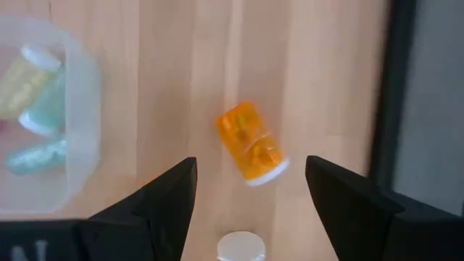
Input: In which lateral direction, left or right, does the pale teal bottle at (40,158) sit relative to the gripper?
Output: left
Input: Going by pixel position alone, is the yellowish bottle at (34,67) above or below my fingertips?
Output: above
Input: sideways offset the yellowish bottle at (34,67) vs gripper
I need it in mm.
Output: 176 mm to the left
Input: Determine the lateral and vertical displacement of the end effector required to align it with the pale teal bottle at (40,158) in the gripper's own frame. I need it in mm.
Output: 169 mm to the left, 34 mm down
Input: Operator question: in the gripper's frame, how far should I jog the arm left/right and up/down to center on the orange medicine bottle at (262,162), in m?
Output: 0.016 m to the right, 0.042 m down
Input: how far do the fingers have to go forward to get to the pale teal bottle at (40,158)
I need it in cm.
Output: roughly 7.8 cm
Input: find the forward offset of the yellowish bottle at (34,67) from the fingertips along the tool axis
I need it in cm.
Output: roughly 10.6 cm
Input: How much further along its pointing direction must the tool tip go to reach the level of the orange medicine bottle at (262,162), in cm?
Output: roughly 8.8 cm
